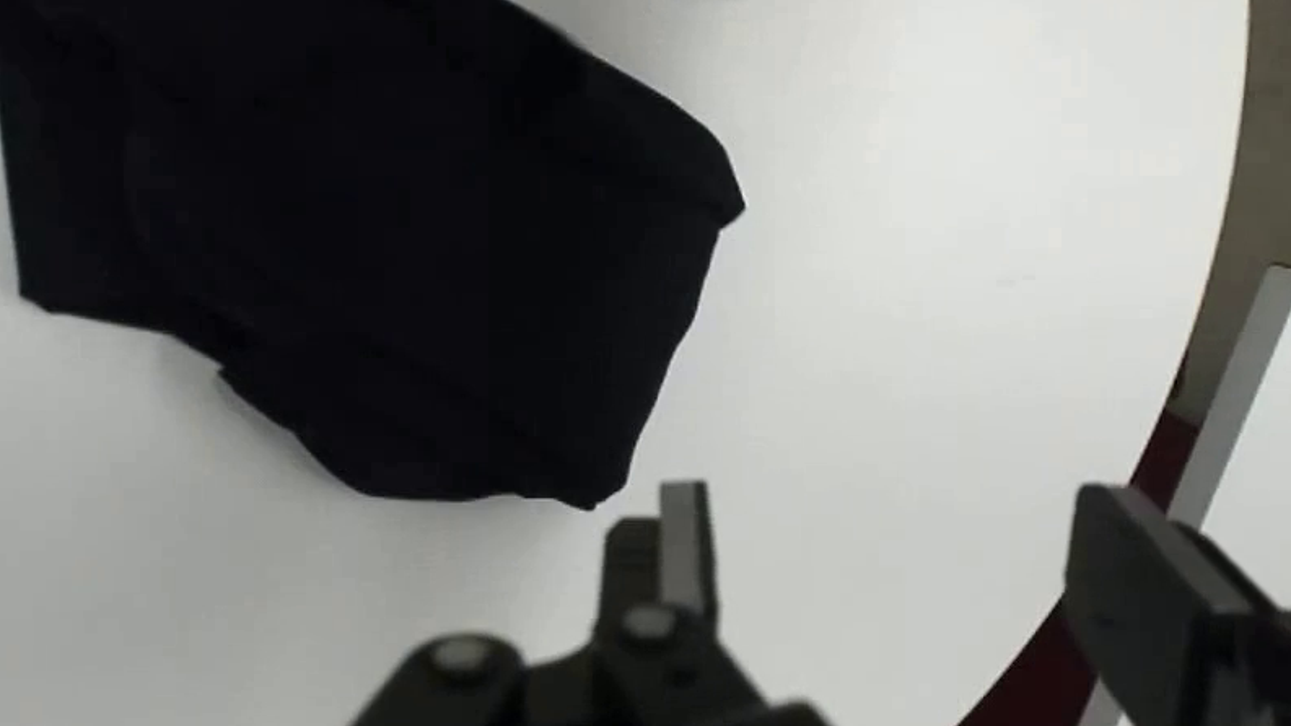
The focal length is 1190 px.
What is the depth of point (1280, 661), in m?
0.122
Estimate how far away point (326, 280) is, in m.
0.477
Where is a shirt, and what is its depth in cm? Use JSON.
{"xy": [362, 210], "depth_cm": 47.7}
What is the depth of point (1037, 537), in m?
0.660
